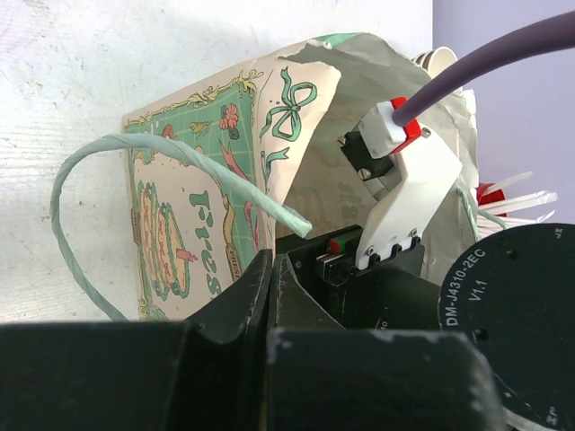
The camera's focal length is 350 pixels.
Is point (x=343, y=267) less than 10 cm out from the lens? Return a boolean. false
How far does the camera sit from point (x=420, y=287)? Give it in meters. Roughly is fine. 0.17 m
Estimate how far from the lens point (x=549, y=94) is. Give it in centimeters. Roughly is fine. 57 cm
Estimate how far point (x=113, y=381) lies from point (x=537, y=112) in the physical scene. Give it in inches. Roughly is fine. 29 in
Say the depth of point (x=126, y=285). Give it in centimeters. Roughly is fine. 34 cm
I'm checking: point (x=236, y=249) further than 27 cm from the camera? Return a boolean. false
